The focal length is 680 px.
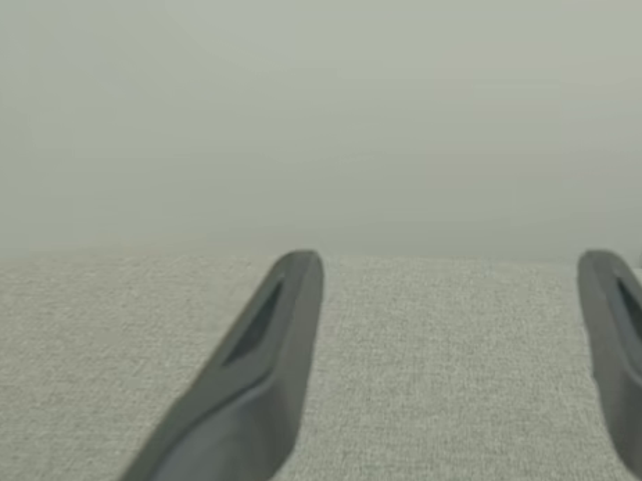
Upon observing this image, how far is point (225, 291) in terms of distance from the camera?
0.42 meters

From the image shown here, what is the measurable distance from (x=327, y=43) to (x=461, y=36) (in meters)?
0.14

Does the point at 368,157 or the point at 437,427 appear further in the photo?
the point at 368,157

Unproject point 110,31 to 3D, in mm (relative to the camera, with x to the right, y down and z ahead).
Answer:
(-217, -222, 784)

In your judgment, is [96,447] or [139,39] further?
[139,39]

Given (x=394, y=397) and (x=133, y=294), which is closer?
(x=394, y=397)

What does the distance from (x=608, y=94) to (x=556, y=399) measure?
0.50m

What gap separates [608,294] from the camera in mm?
89

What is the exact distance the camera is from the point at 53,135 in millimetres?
851

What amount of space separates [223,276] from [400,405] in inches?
7.06

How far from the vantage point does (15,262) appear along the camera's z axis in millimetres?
496

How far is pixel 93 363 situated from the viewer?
0.36m

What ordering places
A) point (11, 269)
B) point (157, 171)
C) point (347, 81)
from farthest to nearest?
1. point (157, 171)
2. point (347, 81)
3. point (11, 269)

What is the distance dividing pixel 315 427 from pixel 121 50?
23.87 inches

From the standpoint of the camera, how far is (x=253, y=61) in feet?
2.50

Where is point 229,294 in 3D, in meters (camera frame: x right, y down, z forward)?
(-0.052, 0.032, 0.420)

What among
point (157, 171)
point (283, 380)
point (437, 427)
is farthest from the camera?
point (157, 171)

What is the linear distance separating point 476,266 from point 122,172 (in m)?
0.53

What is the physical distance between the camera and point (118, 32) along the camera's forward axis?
2.565 ft

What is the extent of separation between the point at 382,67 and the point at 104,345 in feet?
1.53

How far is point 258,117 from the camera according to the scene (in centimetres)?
78.6

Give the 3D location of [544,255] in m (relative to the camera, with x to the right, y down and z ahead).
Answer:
(0.268, 0.017, 0.783)

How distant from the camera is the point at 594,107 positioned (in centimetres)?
69.6
